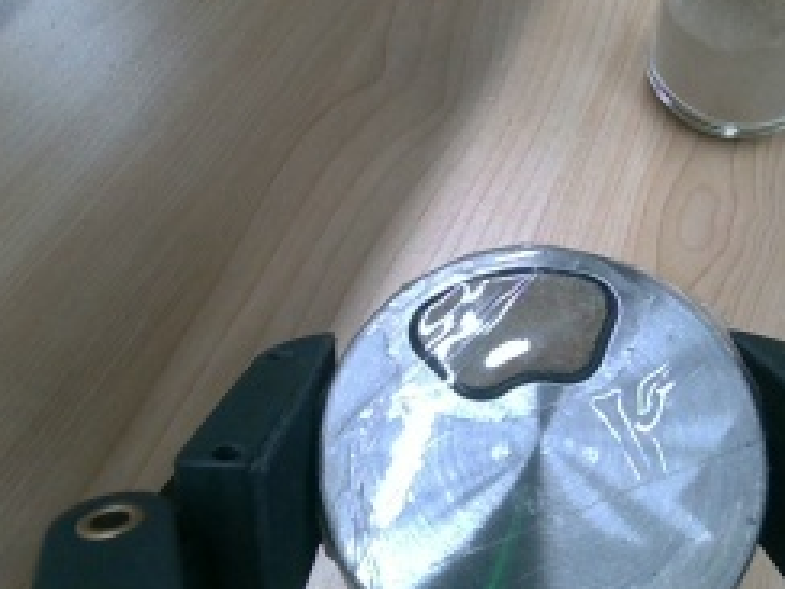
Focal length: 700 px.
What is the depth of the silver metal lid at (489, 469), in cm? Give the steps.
True size ≈ 5.2 cm
Edge pixels: (323, 469), (764, 469)
Size in pixels = 764 - 323 = 441 px
Distance from the camera = focal length · true size / size in pixels = 700 · 5.2 / 441 = 8.3 cm
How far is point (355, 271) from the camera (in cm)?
29.4
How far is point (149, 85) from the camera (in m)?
0.34
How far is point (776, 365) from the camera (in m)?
0.09
